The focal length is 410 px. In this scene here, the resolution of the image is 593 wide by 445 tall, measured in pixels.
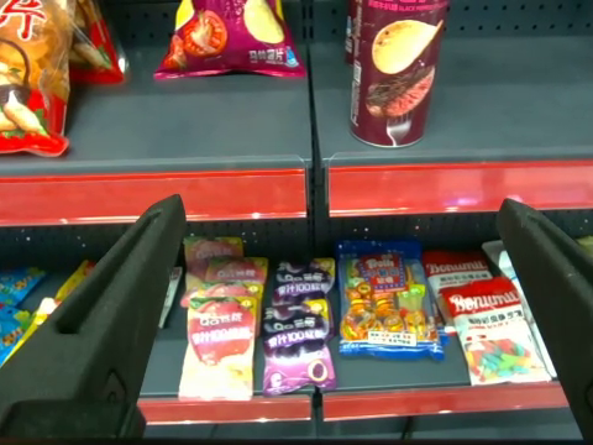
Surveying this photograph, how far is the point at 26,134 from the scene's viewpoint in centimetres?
35.4

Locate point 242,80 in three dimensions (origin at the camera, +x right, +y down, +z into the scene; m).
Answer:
(-0.059, -0.158, 0.461)

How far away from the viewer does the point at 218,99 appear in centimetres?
42.6

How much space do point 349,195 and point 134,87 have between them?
0.292 meters

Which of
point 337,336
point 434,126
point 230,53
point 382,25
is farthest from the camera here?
point 337,336

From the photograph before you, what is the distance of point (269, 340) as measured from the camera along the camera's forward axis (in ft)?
2.134

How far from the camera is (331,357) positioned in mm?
629

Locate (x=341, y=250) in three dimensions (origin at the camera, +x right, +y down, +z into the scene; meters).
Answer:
(0.083, 0.051, 0.729)

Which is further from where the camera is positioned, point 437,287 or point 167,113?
point 437,287

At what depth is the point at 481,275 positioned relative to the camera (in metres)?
0.705

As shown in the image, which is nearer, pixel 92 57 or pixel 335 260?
pixel 92 57

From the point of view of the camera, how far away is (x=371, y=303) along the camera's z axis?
2.182 ft

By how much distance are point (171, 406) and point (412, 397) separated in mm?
364

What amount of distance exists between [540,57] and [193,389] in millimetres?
657

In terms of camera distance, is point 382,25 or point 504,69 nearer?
point 382,25

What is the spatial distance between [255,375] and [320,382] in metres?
0.101

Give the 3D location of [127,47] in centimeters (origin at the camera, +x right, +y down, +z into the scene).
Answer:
(-22.4, -23.3, 55.4)

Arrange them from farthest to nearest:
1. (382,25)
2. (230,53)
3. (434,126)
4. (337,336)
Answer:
(337,336) > (230,53) > (434,126) > (382,25)

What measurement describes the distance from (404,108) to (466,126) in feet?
0.267

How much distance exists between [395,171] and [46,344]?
0.920ft

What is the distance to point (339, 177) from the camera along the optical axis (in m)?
0.322

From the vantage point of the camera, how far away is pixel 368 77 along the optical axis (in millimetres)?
311

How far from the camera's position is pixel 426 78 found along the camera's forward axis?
0.306 meters
